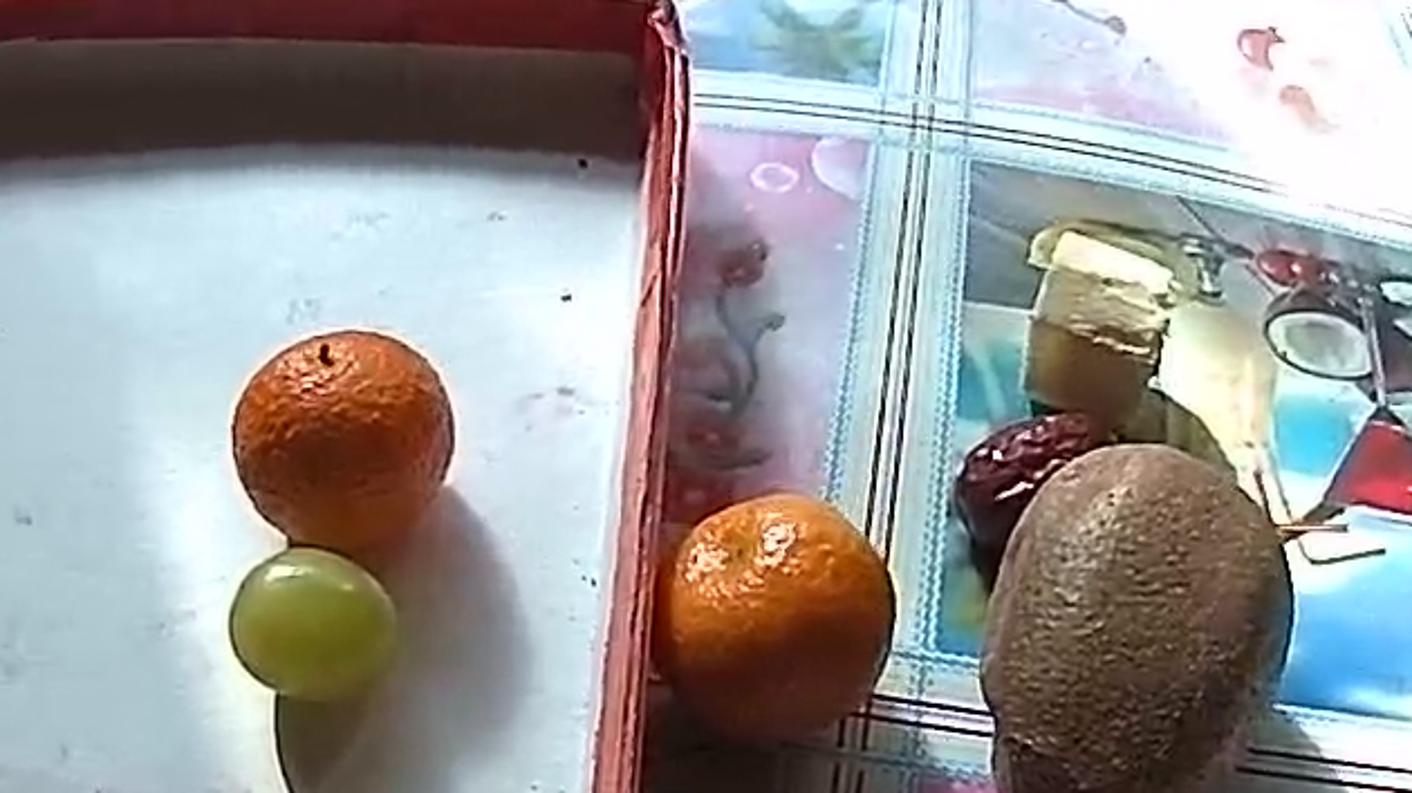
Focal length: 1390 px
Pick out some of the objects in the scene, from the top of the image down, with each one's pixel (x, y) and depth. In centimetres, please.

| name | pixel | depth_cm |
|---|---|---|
| cream-colored cube | [1101, 312] | 22.9 |
| orange tangerine | [344, 440] | 20.3 |
| dark purple grape | [1002, 471] | 22.1 |
| orange tangerine | [776, 614] | 18.8 |
| green grape | [305, 621] | 19.3 |

